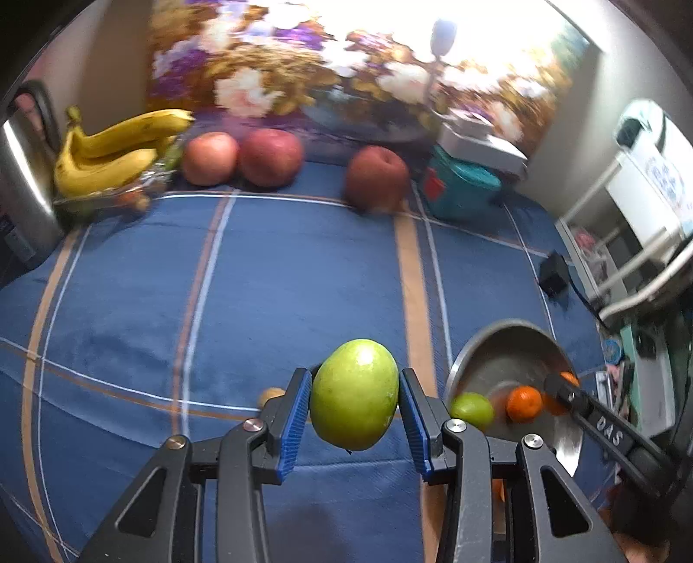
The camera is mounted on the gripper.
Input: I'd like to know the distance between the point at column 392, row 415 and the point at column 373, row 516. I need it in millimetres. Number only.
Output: 136
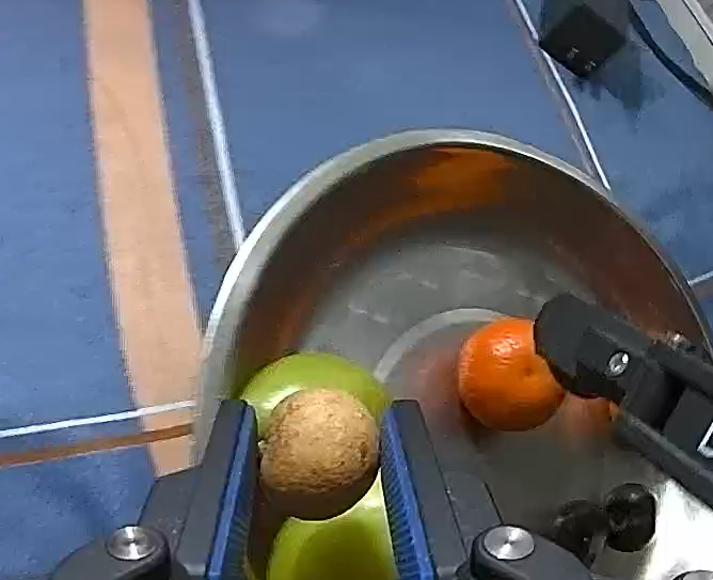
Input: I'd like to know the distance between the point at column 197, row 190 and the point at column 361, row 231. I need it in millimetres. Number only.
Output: 58
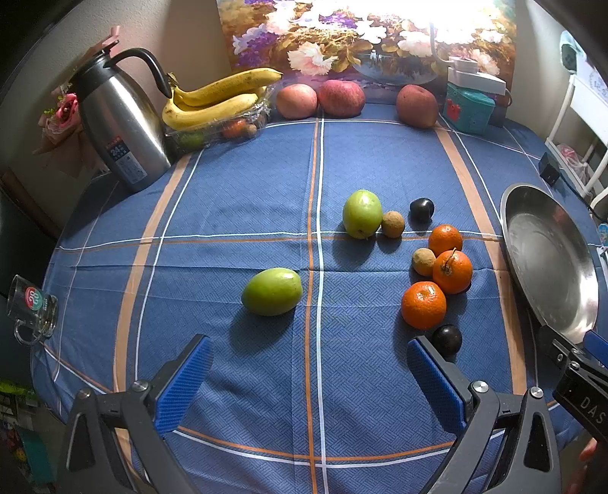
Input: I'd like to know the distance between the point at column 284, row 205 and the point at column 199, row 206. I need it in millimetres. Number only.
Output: 116
